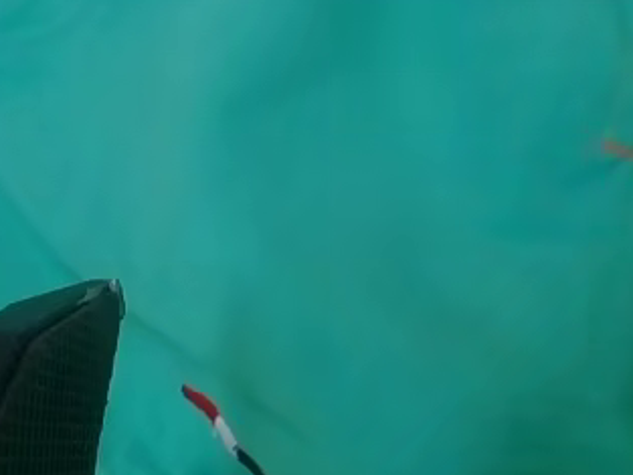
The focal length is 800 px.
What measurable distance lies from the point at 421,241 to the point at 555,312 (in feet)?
0.10

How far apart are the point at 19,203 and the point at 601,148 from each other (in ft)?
0.47

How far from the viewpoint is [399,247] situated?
6.21 inches

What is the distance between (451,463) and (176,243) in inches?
2.86

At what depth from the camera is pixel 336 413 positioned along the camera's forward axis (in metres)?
0.14

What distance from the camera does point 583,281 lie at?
5.75 inches

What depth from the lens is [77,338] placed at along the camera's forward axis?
0.292 ft

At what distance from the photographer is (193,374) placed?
15.6 centimetres

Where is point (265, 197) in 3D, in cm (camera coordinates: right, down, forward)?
(-1.1, -0.8, 16.8)

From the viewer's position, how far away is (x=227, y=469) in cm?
14.7

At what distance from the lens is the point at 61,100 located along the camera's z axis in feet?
0.71

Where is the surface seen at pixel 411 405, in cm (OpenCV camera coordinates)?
(1.7, 3.0, 14.2)

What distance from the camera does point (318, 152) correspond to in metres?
0.17

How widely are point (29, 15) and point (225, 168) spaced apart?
0.362ft

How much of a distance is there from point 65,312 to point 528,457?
8.2 centimetres

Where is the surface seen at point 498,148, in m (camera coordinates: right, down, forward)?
(0.038, -0.018, 0.164)

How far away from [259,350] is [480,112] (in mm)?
69

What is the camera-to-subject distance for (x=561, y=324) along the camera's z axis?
0.14m
